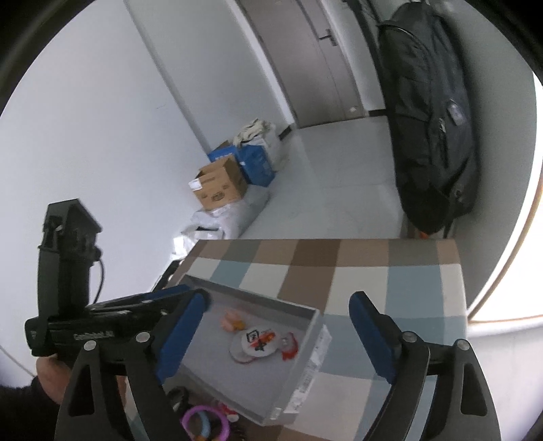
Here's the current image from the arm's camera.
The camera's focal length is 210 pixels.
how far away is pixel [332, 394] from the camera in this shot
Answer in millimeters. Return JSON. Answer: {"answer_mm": 140}
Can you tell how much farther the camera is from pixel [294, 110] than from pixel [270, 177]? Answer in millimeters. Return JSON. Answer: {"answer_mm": 709}
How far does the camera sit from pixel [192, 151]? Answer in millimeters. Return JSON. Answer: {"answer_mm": 1184}
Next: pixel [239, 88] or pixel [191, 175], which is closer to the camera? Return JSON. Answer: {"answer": "pixel [191, 175]"}
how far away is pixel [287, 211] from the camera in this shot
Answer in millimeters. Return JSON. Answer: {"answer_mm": 1134}
